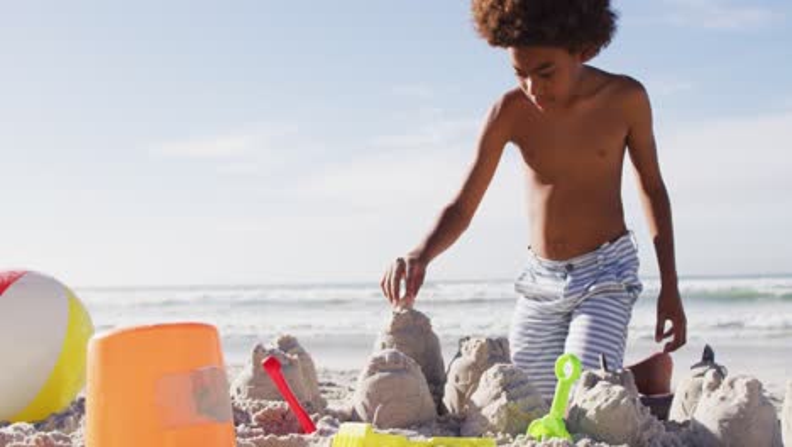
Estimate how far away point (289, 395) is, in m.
2.740
